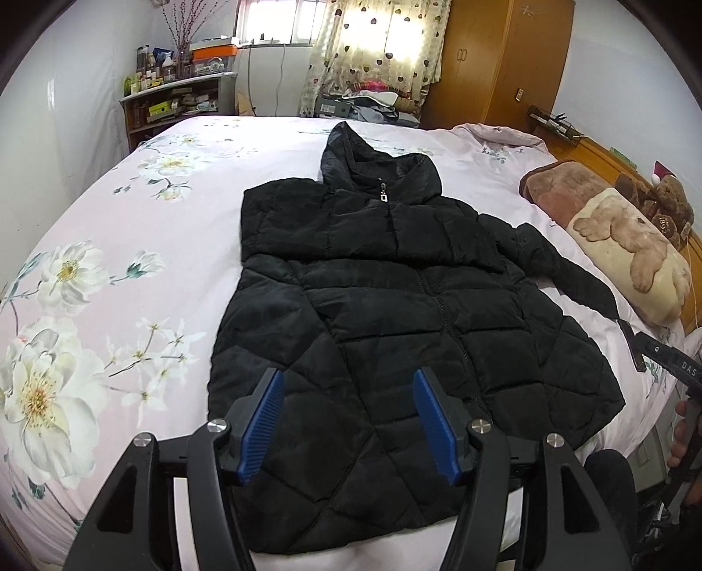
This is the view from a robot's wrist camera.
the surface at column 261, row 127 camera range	80.8 cm.
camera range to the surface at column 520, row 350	27.2 cm.
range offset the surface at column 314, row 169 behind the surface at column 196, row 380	34.3 cm.
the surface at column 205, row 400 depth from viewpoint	21.5 cm.
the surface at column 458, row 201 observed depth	51.3 cm.
